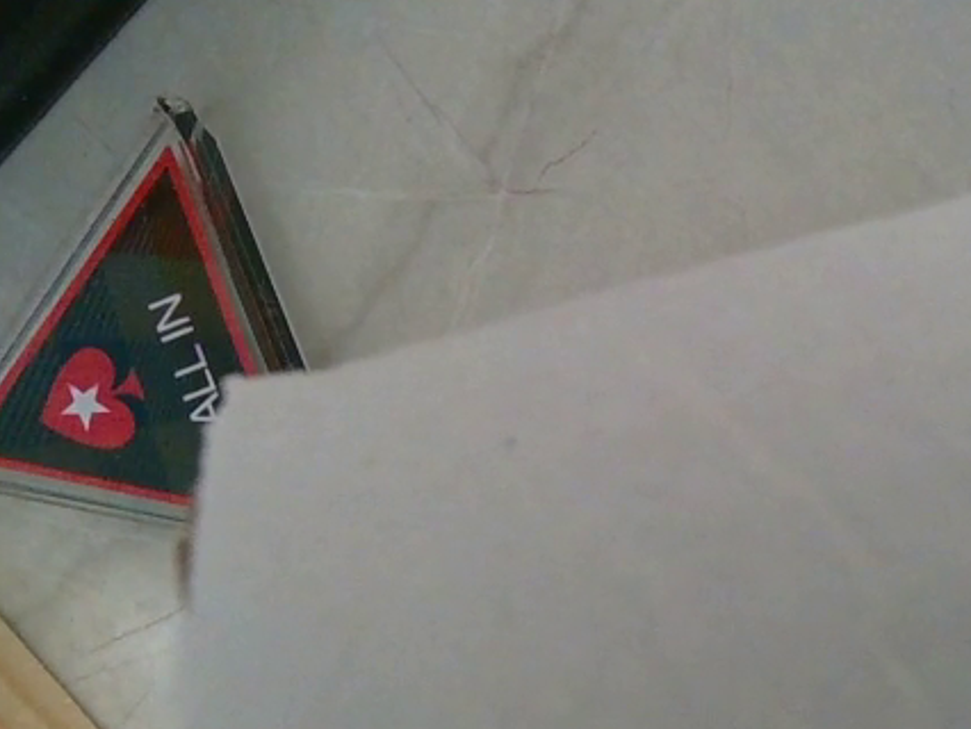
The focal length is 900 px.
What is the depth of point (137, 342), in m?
0.13
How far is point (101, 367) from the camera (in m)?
0.13
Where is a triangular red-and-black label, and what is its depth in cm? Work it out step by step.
Location: (108, 402)
Edge pixels: (58, 301), (214, 407)
Span in the image = √((214 - 58)² + (407 - 301)²) = 189 px
Actual span ≈ 2.8 cm
Distance = focal length × actual span / span in the image = 900 × 2.8 / 189 = 13.3 cm
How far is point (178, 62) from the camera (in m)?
0.13
